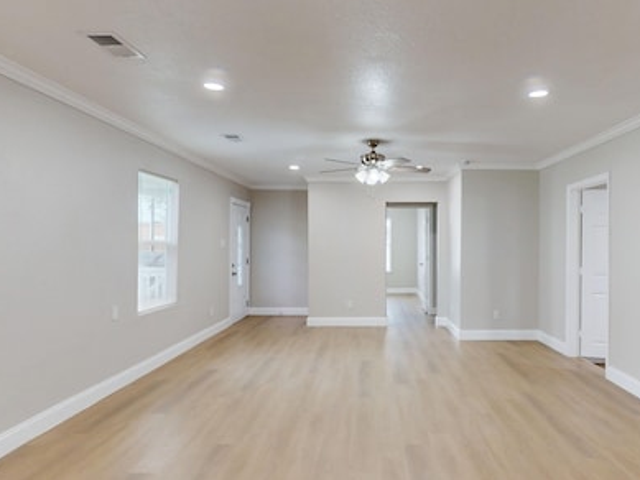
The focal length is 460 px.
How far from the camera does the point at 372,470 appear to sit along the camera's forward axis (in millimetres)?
2705

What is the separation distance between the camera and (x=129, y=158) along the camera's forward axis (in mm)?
4650

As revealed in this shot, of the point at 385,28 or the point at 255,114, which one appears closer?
the point at 385,28

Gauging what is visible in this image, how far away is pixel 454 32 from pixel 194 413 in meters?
3.34

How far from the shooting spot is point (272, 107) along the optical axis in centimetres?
380

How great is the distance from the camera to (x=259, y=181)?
27.3 ft

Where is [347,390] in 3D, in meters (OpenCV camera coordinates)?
(0.28, 1.41, 4.24)

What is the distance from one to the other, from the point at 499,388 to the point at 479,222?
2732mm

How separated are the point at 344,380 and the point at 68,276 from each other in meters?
2.57

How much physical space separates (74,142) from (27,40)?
3.87 feet

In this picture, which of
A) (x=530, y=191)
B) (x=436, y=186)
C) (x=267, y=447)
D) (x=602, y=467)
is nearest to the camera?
(x=602, y=467)

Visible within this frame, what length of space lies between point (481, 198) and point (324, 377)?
11.0 ft

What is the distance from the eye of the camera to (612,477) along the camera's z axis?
8.09 ft

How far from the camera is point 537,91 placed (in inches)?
124

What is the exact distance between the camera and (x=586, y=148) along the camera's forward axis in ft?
15.6

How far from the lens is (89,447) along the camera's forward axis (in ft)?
10.6

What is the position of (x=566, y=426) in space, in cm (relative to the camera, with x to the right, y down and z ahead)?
(186, 140, 321)

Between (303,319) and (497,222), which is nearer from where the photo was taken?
(497,222)

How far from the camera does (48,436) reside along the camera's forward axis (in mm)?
3442

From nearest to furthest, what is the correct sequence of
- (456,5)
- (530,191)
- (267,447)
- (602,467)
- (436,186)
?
1. (456,5)
2. (602,467)
3. (267,447)
4. (530,191)
5. (436,186)

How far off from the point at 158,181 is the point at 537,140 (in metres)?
4.27

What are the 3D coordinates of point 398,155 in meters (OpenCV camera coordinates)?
(1.02, -1.07, 5.68)
